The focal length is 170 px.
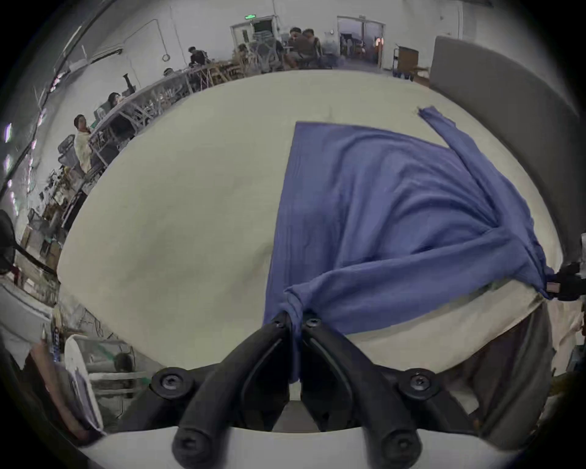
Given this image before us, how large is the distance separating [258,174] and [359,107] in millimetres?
364

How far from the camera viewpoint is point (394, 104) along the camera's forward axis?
1.322ft

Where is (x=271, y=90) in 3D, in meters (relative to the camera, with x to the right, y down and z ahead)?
(-0.088, -0.572, 0.530)

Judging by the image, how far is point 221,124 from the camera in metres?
0.39

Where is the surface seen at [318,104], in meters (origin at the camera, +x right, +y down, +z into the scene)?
(0.068, -0.362, 0.391)

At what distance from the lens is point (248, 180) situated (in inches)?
10.32

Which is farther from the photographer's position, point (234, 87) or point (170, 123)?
point (234, 87)

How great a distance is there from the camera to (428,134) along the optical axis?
0.979 ft

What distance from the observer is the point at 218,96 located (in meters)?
0.61

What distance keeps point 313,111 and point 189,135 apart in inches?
13.95

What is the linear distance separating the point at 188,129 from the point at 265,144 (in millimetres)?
357

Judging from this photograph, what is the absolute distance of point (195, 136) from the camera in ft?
1.23

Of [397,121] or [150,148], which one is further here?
[150,148]

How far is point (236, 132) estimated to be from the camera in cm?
34.0

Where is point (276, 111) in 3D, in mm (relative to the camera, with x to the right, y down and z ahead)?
(-44, -327, 383)

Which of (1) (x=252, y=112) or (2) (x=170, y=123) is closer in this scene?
(1) (x=252, y=112)

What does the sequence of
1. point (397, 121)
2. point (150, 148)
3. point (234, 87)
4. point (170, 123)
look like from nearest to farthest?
point (397, 121) < point (150, 148) < point (170, 123) < point (234, 87)

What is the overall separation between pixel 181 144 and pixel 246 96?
1.199 ft

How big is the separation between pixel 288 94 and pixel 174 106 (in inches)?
37.43

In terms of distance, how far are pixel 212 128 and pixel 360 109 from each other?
401 mm

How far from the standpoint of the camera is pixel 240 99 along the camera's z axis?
1.672 feet

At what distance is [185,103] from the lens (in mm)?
743

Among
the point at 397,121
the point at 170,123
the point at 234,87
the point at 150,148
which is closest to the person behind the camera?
the point at 397,121
